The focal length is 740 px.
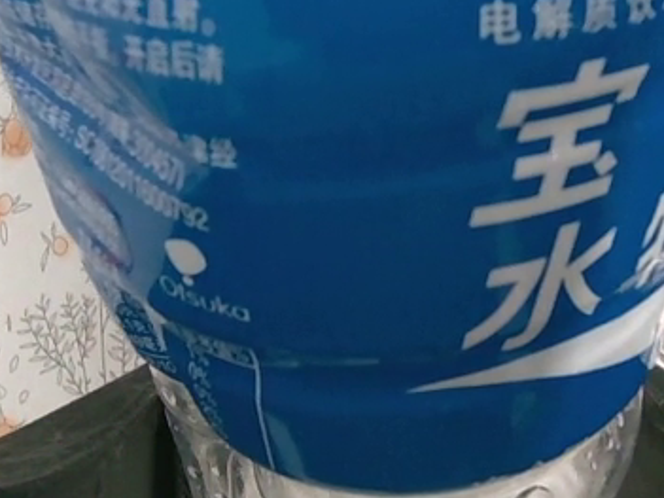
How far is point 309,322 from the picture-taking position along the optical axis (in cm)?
6.6

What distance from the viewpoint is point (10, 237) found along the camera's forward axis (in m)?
0.360

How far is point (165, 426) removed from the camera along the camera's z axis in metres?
0.089

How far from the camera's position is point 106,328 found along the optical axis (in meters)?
0.342

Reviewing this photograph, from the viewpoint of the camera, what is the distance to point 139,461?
0.079 meters

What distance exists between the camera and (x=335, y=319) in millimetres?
66

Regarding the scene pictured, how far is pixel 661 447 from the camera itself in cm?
7.7

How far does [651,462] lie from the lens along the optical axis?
0.072m
